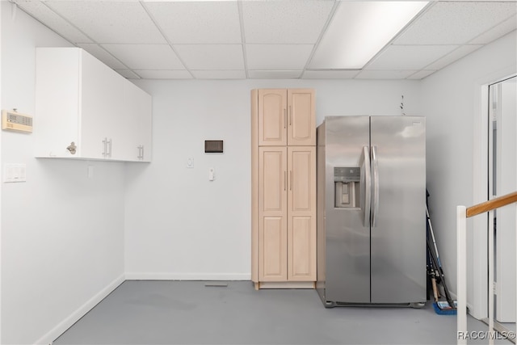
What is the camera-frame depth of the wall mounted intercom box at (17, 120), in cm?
207.2
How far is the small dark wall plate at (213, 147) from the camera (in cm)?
375.8
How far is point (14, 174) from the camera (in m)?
2.076
